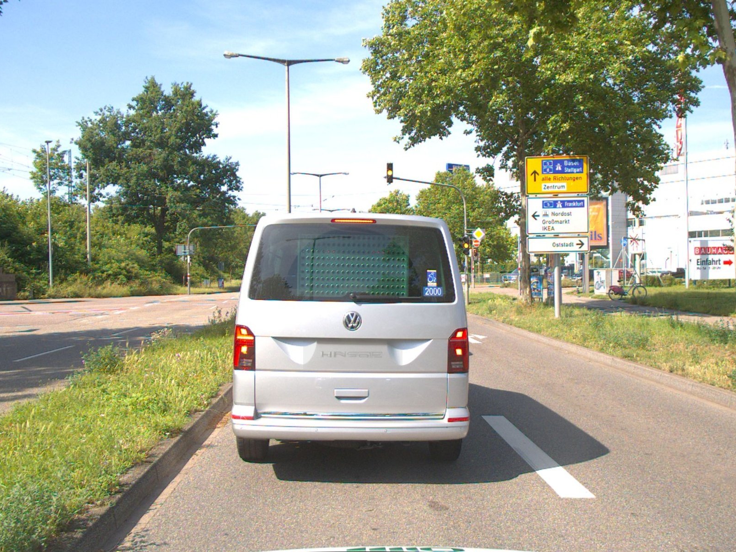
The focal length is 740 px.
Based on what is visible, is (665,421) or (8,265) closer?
(665,421)

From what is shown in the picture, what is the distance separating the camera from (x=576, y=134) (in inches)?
1008

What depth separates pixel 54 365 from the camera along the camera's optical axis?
1340 cm

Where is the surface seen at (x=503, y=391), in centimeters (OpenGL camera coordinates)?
(182, -147, -992)

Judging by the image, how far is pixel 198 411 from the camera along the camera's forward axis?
737cm

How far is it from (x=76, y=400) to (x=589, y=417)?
536cm

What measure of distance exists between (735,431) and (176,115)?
250ft

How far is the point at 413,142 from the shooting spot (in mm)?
25843

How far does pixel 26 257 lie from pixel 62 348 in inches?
1524

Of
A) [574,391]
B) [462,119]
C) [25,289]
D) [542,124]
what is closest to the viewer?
[574,391]

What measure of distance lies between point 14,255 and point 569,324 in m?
43.2

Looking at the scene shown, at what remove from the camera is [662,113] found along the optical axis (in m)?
22.8

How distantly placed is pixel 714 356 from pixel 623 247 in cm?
4101

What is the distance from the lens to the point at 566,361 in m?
13.5

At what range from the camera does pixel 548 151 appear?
28581 millimetres

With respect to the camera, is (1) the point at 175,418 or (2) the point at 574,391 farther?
(2) the point at 574,391

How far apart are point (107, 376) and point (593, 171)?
21136 mm

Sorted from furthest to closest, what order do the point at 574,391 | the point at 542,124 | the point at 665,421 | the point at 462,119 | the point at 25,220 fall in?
1. the point at 25,220
2. the point at 462,119
3. the point at 542,124
4. the point at 574,391
5. the point at 665,421

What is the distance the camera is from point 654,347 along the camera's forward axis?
14.3 m

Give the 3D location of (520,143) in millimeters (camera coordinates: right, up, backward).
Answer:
(5552, 4594, -27038)

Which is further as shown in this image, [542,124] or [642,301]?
[642,301]

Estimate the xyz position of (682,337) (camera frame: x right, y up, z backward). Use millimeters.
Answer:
(6682, -1254, -15804)

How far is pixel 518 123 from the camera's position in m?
27.2
